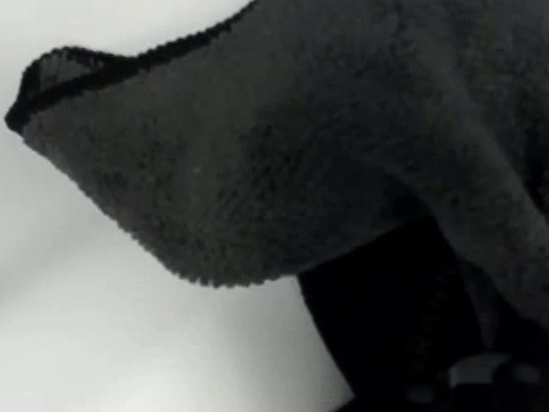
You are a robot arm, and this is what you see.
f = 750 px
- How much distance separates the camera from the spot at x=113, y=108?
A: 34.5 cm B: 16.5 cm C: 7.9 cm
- B
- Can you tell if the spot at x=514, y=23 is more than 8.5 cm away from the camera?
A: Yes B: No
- A
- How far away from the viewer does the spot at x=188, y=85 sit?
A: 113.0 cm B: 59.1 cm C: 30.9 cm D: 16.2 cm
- D
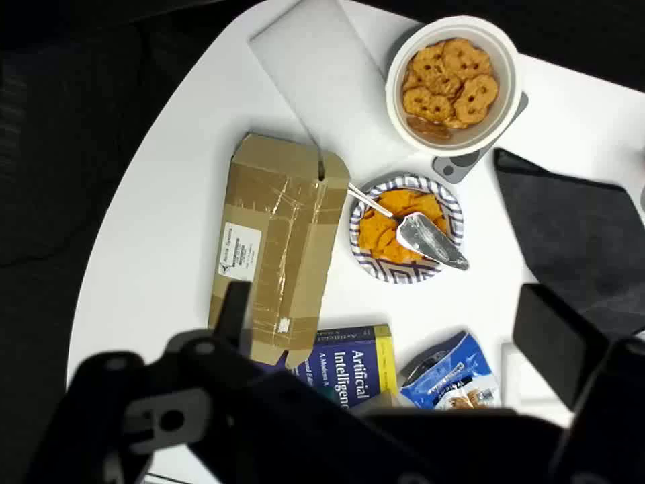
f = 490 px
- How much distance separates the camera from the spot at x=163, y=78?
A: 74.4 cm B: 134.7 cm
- B
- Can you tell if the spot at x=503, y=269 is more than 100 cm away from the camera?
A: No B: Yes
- A
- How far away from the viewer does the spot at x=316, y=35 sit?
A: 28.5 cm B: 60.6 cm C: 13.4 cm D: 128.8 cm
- B
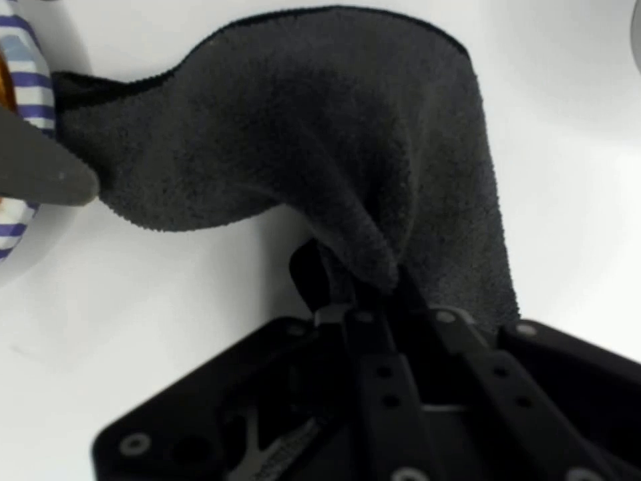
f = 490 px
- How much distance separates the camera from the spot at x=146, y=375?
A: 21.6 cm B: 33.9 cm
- A
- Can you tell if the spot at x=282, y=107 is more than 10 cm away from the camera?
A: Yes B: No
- A
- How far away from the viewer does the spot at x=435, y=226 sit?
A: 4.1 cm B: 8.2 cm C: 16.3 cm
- C
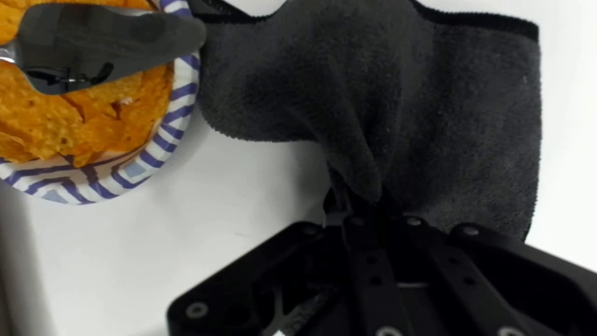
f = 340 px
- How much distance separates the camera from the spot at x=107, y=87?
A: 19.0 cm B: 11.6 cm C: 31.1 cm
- A
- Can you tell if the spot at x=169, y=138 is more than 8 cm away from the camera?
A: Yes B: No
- A
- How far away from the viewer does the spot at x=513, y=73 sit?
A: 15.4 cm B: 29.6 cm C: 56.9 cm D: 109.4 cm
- A
